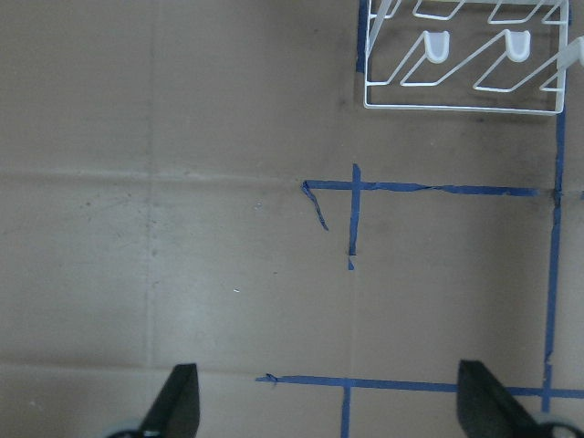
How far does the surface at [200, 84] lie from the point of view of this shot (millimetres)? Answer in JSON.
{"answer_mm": 515}
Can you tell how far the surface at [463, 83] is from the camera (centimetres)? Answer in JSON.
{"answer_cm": 50.1}
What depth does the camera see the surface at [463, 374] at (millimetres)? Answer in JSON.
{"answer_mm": 140}
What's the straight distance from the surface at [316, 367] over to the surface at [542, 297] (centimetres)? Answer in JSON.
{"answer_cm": 28.4}
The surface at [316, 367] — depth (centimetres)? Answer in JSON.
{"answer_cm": 52.0}
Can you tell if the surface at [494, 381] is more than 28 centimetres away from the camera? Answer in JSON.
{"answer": false}
